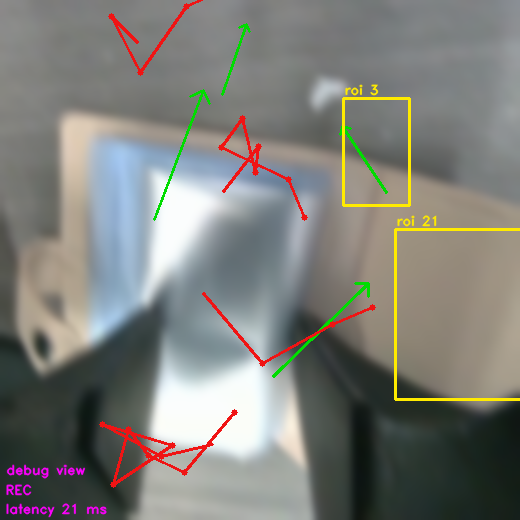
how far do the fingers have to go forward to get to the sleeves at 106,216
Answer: about 3.0 cm
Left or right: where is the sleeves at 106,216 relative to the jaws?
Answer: left
